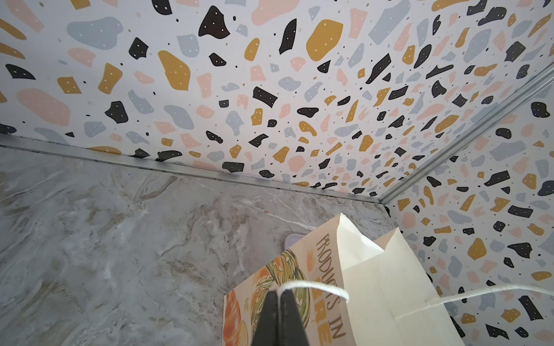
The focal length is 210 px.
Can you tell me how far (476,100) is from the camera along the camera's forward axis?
0.59m

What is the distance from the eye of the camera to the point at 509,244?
58.6cm

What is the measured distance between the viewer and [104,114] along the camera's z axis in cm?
36.8

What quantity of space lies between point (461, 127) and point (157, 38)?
83.4 centimetres

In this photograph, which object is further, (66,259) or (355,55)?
(355,55)

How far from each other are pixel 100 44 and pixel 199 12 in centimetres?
14.1

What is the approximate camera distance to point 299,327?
0.07 metres

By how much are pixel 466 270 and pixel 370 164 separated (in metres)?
0.43

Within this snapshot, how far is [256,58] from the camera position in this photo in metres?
0.37

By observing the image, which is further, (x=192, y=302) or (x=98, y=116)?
(x=98, y=116)

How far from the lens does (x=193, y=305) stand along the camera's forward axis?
316mm

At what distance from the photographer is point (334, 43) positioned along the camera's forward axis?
15.18 inches

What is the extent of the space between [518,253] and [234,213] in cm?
78.5

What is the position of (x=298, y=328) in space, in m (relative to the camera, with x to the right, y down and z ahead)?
(0.007, 0.050, 0.069)

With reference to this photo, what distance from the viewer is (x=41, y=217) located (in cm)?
29.4

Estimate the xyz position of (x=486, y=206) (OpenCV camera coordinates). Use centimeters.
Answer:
(64.5, 9.8, 63.6)

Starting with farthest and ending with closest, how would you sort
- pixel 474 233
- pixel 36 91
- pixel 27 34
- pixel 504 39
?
1. pixel 474 233
2. pixel 504 39
3. pixel 36 91
4. pixel 27 34

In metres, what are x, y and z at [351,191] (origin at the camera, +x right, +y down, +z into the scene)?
(0.285, 0.070, 0.795)

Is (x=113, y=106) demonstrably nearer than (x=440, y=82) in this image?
Yes

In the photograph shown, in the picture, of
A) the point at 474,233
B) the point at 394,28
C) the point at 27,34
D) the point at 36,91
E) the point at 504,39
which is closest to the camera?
the point at 27,34

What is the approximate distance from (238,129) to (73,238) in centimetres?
31.9

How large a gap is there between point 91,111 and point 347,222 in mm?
436

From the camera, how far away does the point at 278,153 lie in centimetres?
55.4
